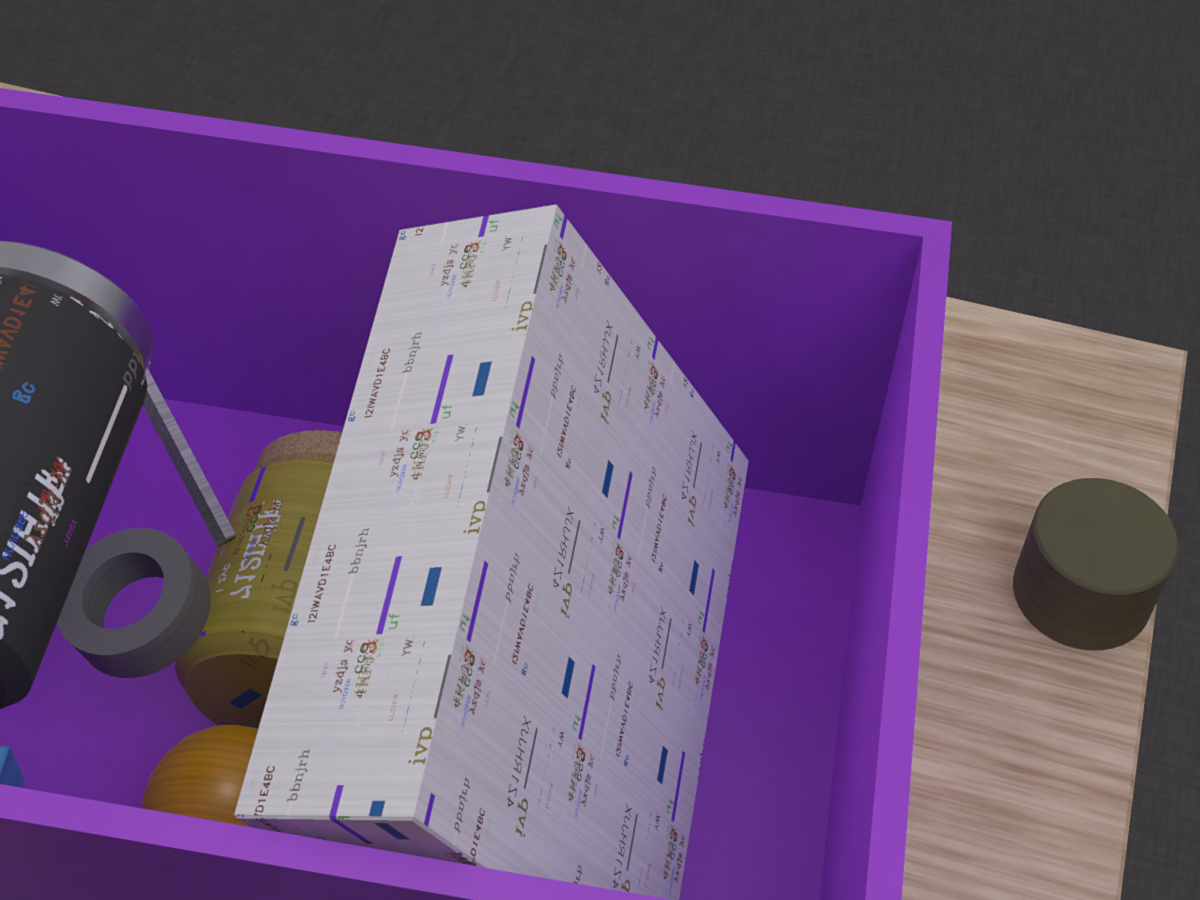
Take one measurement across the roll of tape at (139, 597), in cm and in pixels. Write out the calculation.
Actual span ≈ 5.2 cm
Opposite edges: (82, 655), (185, 551)
Span in pixels = sqrt((185 - 82)^2 + (655 - 551)^2) = 146 px
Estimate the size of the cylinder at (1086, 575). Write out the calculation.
Actual span ≈ 7.2 cm
Opposite edges: (1056, 641), (1129, 486)
Span in pixels = sqrt((1129 - 1056)^2 + (641 - 486)^2) = 171 px
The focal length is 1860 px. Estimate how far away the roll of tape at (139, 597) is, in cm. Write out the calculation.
Distance from the camera = focal length * actual span / span in pixels = 1860 * 5.2 / 146 = 66.2 cm
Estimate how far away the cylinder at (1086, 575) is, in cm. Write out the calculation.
Distance from the camera = focal length * actual span / span in pixels = 1860 * 7.2 / 171 = 78.3 cm
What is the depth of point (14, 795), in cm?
54.0
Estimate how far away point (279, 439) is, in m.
0.75
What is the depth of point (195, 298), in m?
0.79
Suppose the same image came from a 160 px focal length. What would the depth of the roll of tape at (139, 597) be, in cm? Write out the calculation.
Distance from the camera = focal length * actual span / span in pixels = 160 * 5.2 / 146 = 5.7 cm
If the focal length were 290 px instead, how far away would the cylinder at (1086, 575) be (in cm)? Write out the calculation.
Distance from the camera = focal length * actual span / span in pixels = 290 * 7.2 / 171 = 12.2 cm
